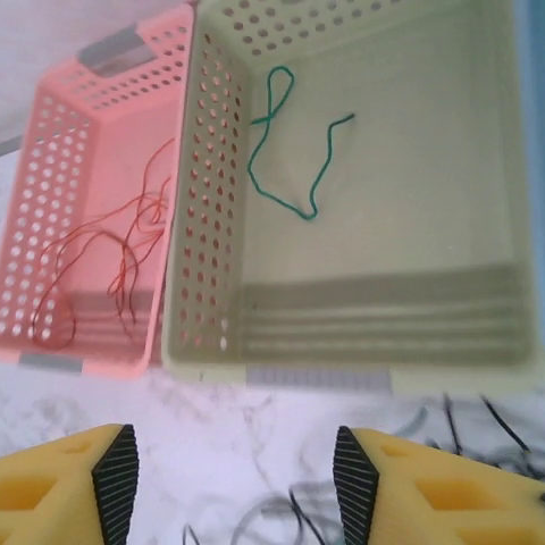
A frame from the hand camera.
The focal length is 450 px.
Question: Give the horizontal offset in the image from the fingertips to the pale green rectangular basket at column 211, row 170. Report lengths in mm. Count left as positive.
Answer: 20

